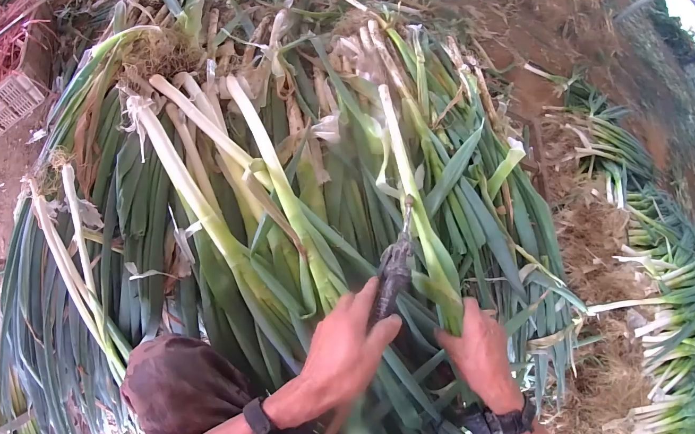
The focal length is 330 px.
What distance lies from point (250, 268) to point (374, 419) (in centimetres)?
29.1

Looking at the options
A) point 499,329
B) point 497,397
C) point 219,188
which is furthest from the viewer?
point 219,188

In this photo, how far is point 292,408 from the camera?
27.7 cm

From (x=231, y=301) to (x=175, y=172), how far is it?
22.1cm

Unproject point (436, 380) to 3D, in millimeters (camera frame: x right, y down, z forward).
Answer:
(151, 274, 489)

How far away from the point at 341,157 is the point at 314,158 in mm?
49

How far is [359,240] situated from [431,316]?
7.07 inches

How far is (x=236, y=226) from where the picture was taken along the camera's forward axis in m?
0.53

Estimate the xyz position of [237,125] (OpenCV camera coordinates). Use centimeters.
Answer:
(-21.3, -18.2, 59.5)

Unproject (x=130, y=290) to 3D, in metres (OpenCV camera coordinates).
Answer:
(-0.342, 0.104, 0.421)

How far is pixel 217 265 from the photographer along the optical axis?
46.6 centimetres

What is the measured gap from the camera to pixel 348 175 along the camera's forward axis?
587 millimetres

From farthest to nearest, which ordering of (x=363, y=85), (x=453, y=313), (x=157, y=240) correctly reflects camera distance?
(x=363, y=85) > (x=157, y=240) > (x=453, y=313)

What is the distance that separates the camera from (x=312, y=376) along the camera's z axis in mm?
301

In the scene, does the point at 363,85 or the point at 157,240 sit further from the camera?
the point at 363,85

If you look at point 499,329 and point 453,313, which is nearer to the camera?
point 499,329

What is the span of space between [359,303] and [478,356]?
0.538 ft

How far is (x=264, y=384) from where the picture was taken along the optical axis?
45.4 centimetres

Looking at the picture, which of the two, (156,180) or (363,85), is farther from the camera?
(363,85)

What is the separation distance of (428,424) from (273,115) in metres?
0.61

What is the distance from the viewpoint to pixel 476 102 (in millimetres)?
683

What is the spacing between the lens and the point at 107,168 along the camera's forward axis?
438 millimetres

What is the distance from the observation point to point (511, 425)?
30.1cm
